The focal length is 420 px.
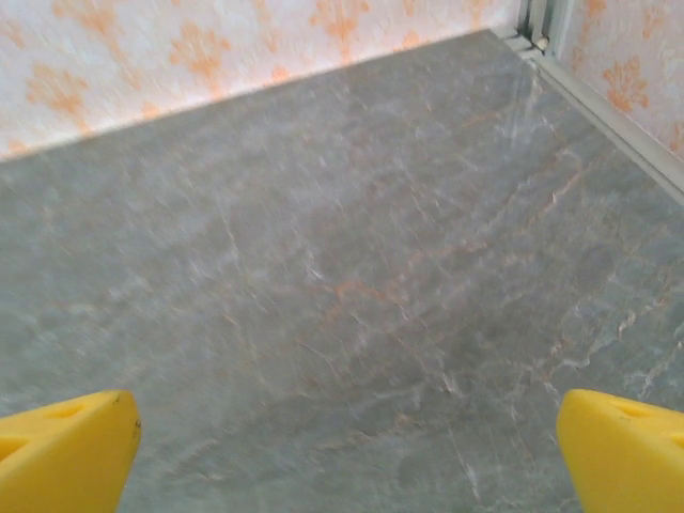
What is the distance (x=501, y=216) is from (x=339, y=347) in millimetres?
132

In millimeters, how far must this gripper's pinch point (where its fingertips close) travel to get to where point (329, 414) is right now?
118

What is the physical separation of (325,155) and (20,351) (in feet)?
0.80

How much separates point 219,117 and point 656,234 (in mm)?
355

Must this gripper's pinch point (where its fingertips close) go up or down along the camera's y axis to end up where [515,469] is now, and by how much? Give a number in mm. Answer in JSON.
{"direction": "down", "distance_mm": 57}

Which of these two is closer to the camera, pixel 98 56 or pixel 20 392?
pixel 20 392

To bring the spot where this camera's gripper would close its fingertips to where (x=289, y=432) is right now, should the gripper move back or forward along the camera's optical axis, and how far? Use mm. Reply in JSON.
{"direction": "forward", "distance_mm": 107}

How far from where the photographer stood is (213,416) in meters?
0.21

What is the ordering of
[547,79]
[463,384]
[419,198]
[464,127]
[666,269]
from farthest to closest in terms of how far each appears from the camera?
[547,79] > [464,127] > [419,198] > [666,269] > [463,384]

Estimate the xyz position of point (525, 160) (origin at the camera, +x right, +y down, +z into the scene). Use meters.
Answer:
(0.125, -0.064, 0.291)

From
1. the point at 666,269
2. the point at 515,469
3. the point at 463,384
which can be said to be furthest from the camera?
the point at 666,269

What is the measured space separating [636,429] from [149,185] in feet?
1.16

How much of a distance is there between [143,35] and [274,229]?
0.825ft

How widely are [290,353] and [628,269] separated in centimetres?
19.0

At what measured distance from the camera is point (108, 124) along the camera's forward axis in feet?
1.39

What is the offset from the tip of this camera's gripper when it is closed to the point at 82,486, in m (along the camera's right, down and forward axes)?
(-0.049, 0.008, -0.017)

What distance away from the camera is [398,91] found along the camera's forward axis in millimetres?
371

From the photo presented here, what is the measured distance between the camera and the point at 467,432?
0.616 feet

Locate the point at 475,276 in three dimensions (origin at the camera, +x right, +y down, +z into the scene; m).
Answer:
(0.074, 0.013, 0.239)

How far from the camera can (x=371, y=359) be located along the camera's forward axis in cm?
21.7

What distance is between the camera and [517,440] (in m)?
0.18

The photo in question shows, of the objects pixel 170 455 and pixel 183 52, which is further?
pixel 183 52

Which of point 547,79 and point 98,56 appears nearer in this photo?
point 547,79

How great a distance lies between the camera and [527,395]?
19.3 cm

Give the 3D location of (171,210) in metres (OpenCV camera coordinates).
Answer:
(-0.133, -0.033, 0.318)

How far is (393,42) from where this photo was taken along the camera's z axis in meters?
0.43

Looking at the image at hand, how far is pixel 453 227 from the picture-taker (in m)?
0.26
